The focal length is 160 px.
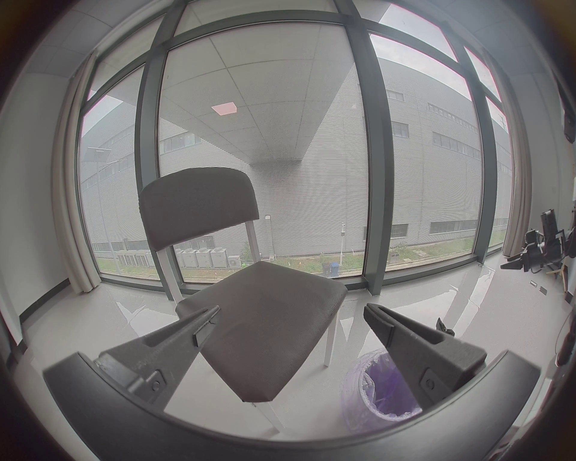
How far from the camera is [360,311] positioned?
32.14 inches

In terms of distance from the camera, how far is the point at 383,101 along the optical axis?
596 mm

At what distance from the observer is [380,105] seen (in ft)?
1.980

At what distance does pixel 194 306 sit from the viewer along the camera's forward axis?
35.5 centimetres

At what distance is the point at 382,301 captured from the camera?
85.7cm

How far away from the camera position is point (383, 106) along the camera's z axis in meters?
0.604
